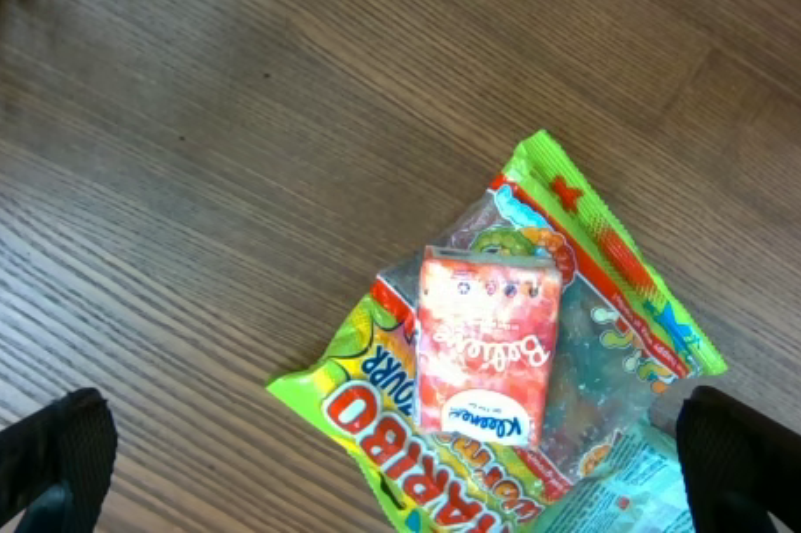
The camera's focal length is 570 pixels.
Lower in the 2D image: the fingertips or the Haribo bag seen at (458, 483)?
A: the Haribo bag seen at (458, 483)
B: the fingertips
A: the Haribo bag seen at (458, 483)
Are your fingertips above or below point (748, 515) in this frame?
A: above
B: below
A: above
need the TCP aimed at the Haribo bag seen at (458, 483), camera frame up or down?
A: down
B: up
A: down
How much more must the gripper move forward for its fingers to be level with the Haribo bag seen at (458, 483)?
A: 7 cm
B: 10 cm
B: 10 cm
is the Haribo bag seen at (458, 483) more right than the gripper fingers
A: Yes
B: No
A: Yes
